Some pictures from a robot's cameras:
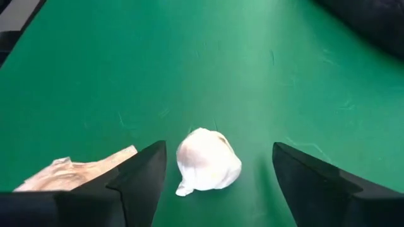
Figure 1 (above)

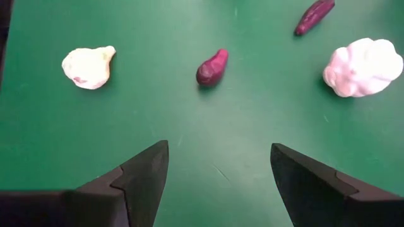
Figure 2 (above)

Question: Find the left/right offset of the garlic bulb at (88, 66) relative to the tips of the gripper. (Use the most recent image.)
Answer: About 0.130 meters left, I think.

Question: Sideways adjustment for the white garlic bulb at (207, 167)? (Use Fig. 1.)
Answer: About 0.008 meters left.

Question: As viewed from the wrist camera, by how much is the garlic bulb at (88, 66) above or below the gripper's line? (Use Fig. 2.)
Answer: 0.028 meters up.

